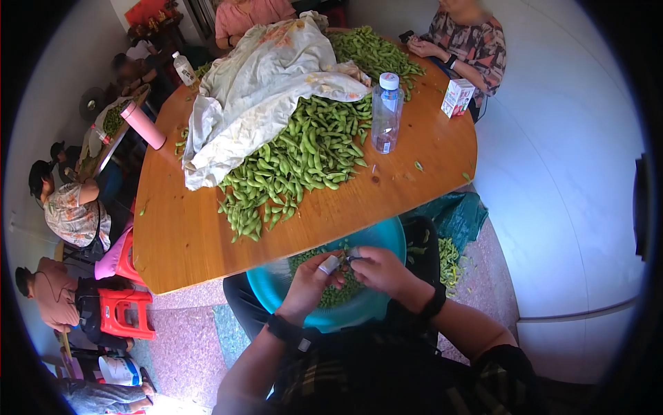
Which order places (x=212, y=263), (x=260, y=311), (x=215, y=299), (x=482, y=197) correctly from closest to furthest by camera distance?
(x=212, y=263), (x=260, y=311), (x=215, y=299), (x=482, y=197)

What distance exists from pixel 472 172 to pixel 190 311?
1.620 meters

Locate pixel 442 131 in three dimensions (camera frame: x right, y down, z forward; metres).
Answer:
(0.299, -0.195, 0.470)

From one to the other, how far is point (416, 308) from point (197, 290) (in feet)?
4.430

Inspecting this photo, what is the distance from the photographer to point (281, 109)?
15.52 inches

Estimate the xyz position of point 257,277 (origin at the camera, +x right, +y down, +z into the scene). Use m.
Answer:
(-0.190, 0.190, 0.530)

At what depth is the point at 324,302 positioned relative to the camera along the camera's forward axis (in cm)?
58.0

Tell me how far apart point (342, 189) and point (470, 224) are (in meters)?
1.054

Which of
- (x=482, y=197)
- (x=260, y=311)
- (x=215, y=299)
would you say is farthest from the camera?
(x=482, y=197)

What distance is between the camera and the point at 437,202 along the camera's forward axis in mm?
1132

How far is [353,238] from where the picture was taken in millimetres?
679

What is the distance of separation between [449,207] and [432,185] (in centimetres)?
82.6

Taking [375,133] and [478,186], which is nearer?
[375,133]

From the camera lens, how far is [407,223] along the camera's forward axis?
553 mm

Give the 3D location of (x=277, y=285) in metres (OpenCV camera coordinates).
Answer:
(-0.141, 0.223, 0.566)

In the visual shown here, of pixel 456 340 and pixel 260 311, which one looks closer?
pixel 456 340

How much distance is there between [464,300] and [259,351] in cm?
119.9

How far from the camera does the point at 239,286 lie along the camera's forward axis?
0.513m

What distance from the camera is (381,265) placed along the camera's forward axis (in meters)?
0.329

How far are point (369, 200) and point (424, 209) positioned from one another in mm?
878

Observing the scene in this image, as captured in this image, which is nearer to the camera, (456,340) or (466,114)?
(456,340)

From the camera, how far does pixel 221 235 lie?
1.345ft

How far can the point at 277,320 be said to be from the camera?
31.8cm
